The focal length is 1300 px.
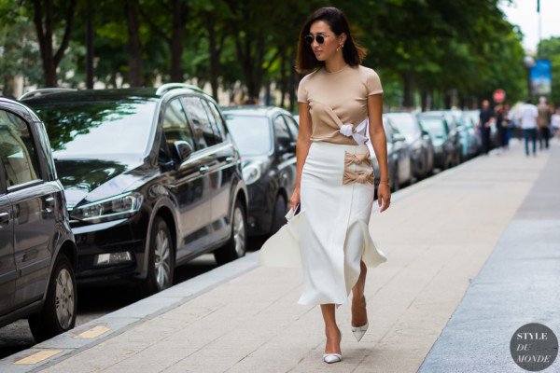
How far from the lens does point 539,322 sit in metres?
7.50

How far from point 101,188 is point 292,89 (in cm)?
3173

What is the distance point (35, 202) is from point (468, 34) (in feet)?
90.7

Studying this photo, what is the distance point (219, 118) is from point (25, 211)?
215 inches

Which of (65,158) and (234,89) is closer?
(65,158)

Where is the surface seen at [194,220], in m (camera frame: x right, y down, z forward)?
(-0.71, 0.28, 10.87)

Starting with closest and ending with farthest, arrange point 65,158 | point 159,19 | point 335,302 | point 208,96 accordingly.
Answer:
point 335,302
point 65,158
point 208,96
point 159,19

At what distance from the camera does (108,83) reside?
142 feet

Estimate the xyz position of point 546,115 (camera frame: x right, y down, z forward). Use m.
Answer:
(9.08, -2.43, 44.44)

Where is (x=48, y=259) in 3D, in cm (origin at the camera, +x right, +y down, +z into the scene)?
(-138, 44, 776)

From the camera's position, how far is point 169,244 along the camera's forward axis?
10.2m

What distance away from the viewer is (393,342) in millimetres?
7105

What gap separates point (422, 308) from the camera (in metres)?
8.39

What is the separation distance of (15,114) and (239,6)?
19695mm

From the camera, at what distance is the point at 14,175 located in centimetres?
752

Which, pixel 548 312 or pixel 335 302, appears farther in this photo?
pixel 548 312

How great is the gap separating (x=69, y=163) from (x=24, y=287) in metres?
2.73

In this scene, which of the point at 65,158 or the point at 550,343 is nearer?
the point at 550,343

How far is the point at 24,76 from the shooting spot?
3116 cm

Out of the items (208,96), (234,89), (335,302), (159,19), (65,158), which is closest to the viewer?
(335,302)

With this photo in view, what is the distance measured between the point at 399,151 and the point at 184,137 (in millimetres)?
13388

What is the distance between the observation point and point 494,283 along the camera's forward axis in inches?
370

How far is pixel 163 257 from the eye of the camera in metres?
10.1
